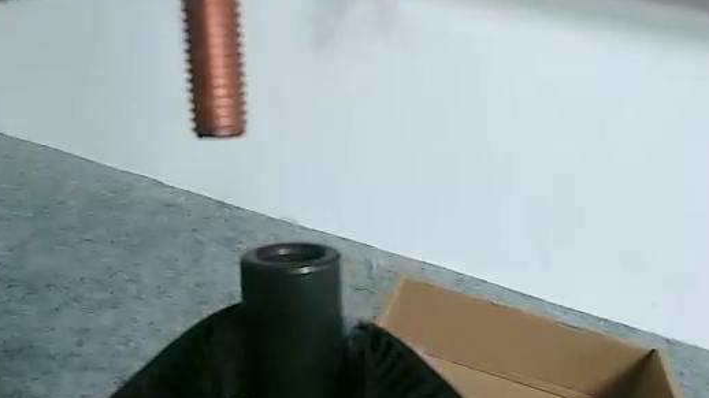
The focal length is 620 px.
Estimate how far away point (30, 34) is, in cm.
58.3
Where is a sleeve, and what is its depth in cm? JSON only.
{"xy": [292, 345], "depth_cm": 11.6}
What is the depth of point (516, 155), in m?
0.494
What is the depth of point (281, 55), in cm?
52.2
